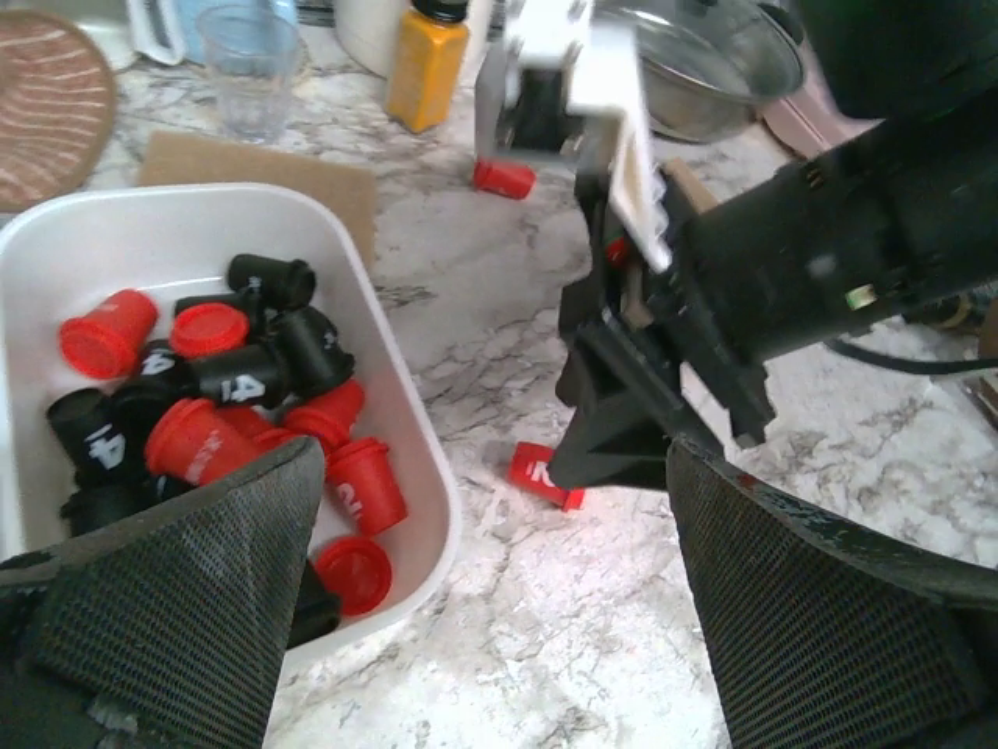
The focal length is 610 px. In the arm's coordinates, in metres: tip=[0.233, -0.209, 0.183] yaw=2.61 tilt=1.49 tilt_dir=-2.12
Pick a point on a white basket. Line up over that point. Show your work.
White basket: pixel (161, 241)
Spot straight below the gripper: (385, 598)
Error right in the picture ≈ -0.142 m
Error up in the picture ≈ 0.179 m
Picture right, in the arm's axes = (cos(yaw), sin(yaw)) = (cos(2.61), sin(2.61)) = (-0.862, 0.507)
Picture up, in the arm's axes = (-sin(yaw), cos(yaw)) = (-0.507, -0.862)
Move = error right × picture right + error up × picture up = -0.142 × (-0.862, 0.507) + 0.179 × (-0.507, -0.862) = (0.032, -0.226) m
New position = tip + move = (0.233, -0.209) + (0.032, -0.226) = (0.265, -0.435) m
Distance to move = √(0.032² + (-0.226)²) = 0.228 m
Lined up to begin with (within 0.02 m)? 0.228 ≥ 0.02, so no
